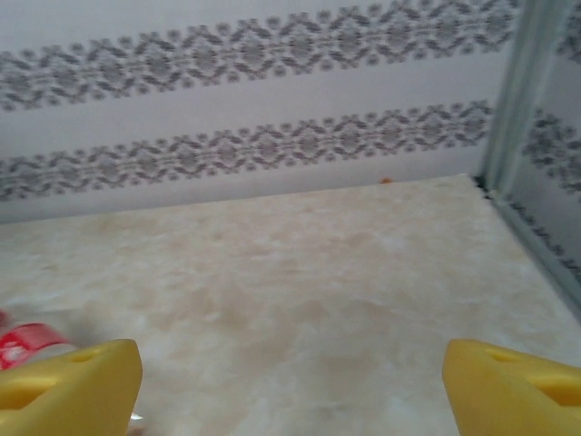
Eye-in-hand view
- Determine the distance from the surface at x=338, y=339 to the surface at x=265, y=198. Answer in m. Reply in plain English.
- The actual distance between the surface at x=338, y=339 and the surface at x=265, y=198 is close to 0.260 m.
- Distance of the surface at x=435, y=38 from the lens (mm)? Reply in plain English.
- The distance between the lens and the surface at x=435, y=38 is 436 mm.
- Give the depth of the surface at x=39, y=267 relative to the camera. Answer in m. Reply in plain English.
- Measured from the camera, the surface at x=39, y=267 is 0.476 m away.
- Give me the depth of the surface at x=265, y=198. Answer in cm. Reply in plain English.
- The distance between the lens and the surface at x=265, y=198 is 54.2 cm.
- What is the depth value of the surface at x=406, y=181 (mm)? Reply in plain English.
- The surface at x=406, y=181 sits 563 mm from the camera.
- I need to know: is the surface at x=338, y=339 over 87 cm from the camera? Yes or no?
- no
